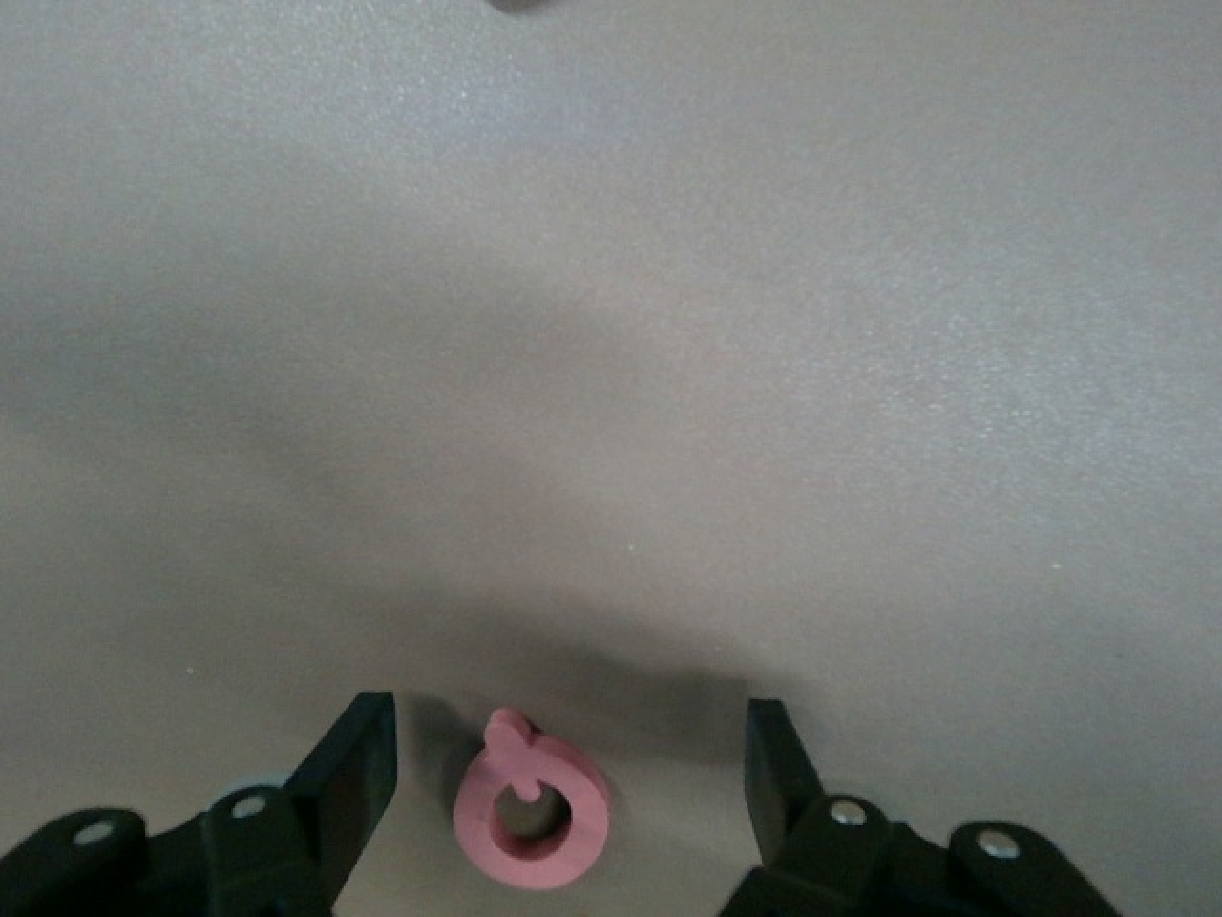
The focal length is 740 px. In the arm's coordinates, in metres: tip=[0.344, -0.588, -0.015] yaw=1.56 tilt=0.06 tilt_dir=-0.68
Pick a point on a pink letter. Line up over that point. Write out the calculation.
Pink letter: at (531, 824)
Spot straight below the gripper: (570, 746)
Error right in the picture ≈ -0.008 m
Error up in the picture ≈ -0.014 m
Picture right, in the arm's axes = (cos(yaw), sin(yaw)) = (cos(1.56), sin(1.56)) = (0.011, 1.000)
Picture up, in the arm's axes = (-sin(yaw), cos(yaw)) = (-1.000, 0.011)
Move = error right × picture right + error up × picture up = -0.008 × (0.011, 1.000) + (-0.014) × (-1.000, 0.011) = (0.014, -0.008) m
New position = tip + move = (0.344, -0.588) + (0.014, -0.008) = (0.358, -0.596) m
Distance to move = √(0.014² + (-0.008)²) = 0.016 m
Lined up to begin with (within 0.02 m)? 0.016 < 0.02, so yes
